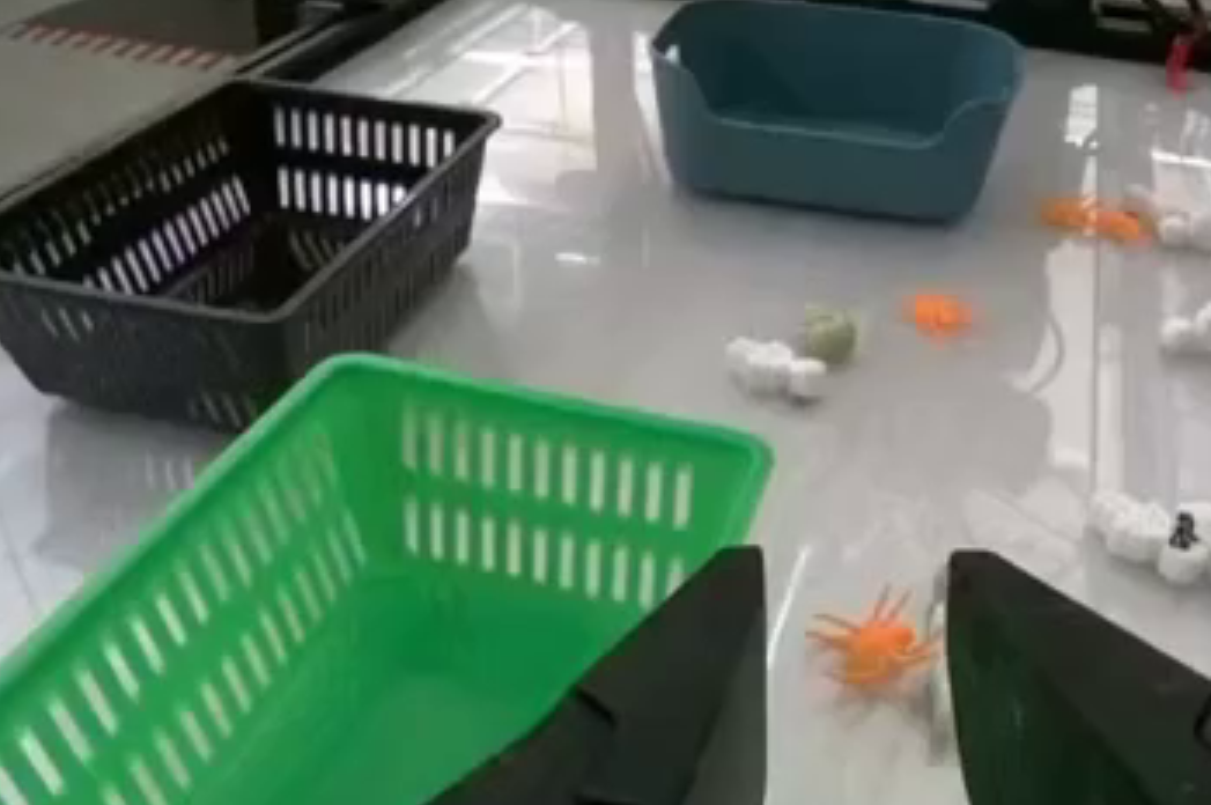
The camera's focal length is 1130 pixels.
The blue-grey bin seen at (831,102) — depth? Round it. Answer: ~54 centimeters.
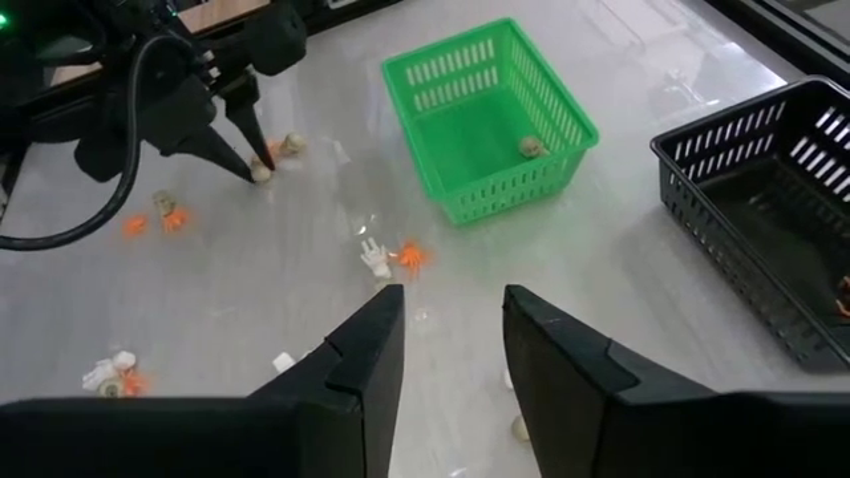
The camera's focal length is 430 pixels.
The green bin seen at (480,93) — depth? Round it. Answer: ~38 centimeters.
